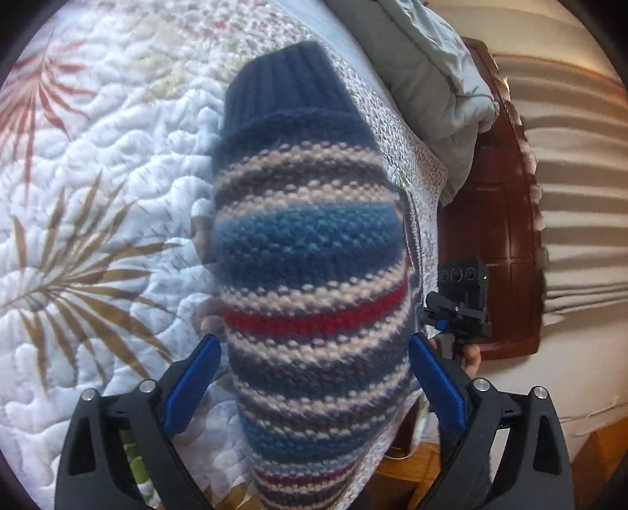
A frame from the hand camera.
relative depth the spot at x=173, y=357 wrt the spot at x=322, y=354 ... 2 centimetres
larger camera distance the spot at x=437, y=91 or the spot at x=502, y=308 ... The spot at x=502, y=308
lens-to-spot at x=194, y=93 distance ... 13 centimetres
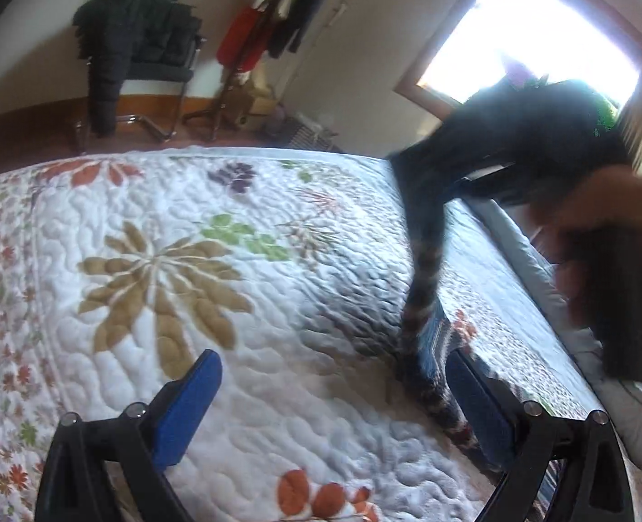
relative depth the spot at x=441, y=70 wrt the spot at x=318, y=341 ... 135 centimetres
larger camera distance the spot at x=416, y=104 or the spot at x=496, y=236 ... The spot at x=416, y=104
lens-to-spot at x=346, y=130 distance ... 203 centimetres
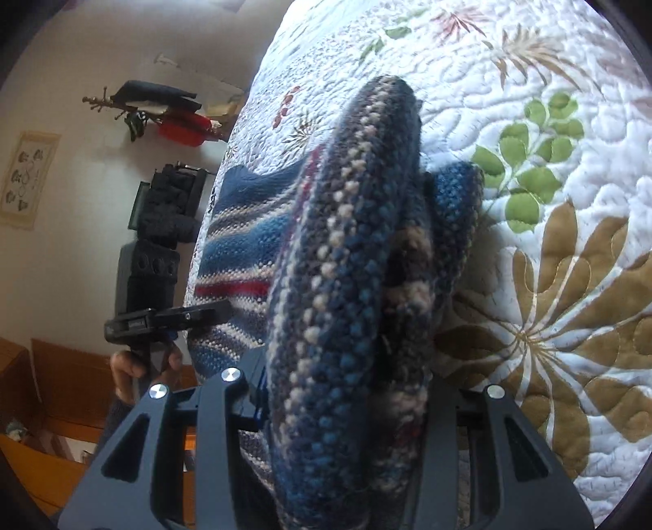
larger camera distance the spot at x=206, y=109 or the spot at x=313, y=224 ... The spot at x=206, y=109
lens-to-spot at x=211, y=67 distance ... 168 centimetres
